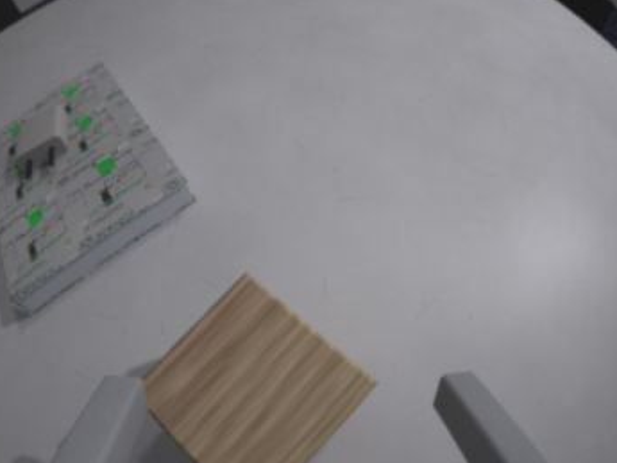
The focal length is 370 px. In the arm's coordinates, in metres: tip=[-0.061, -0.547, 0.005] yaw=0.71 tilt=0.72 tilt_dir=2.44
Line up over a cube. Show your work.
Cube: pixel (253, 394)
Going straight down, the gripper lands at: (297, 402)
Offset right in the image ≈ -0.014 m
Offset up in the image ≈ 0.003 m
Image right, in the arm's axes = (cos(yaw), sin(yaw)) = (cos(0.71), sin(0.71)) = (0.758, 0.652)
Image up, in the arm's axes = (-sin(yaw), cos(yaw)) = (-0.652, 0.758)
Move = offset right × image right + offset up × image up = -0.014 × (0.758, 0.652) + 0.003 × (-0.652, 0.758) = (-0.013, -0.007) m
Target = tip + move = (-0.061, -0.547) + (-0.013, -0.007) = (-0.074, -0.554) m
Distance to move = √((-0.013)² + (-0.007)²) = 0.015 m
Lined up before the move (within 0.02 m)? 0.015 < 0.02, so yes
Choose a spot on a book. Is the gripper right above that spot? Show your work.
Book: pixel (81, 192)
Going straight down, the gripper lands at: (297, 402)
Offset right in the image ≈ -0.124 m
Offset up in the image ≈ 0.113 m
Image right, in the arm's axes = (cos(yaw), sin(yaw)) = (cos(0.71), sin(0.71)) = (0.758, 0.652)
Image up, in the arm's axes = (-sin(yaw), cos(yaw)) = (-0.652, 0.758)
Move = offset right × image right + offset up × image up = -0.124 × (0.758, 0.652) + 0.113 × (-0.652, 0.758) = (-0.168, 0.005) m
Target = tip + move = (-0.061, -0.547) + (-0.168, 0.005) = (-0.229, -0.542) m
Distance to move = √((-0.168)² + 0.005²) = 0.168 m
Lined up (within 0.02 m)? 0.168 ≥ 0.02, so no
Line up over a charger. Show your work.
Charger: pixel (42, 140)
Going straight down, the gripper lands at: (297, 402)
Offset right in the image ≈ -0.160 m
Offset up in the image ≈ 0.150 m
Image right, in the arm's axes = (cos(yaw), sin(yaw)) = (cos(0.71), sin(0.71)) = (0.758, 0.652)
Image up, in the arm's axes = (-sin(yaw), cos(yaw)) = (-0.652, 0.758)
Move = offset right × image right + offset up × image up = -0.160 × (0.758, 0.652) + 0.150 × (-0.652, 0.758) = (-0.219, 0.009) m
Target = tip + move = (-0.061, -0.547) + (-0.219, 0.009) = (-0.280, -0.538) m
Distance to move = √((-0.219)² + 0.009²) = 0.219 m
Lined up before the move (within 0.02 m)? 0.219 ≥ 0.02, so no
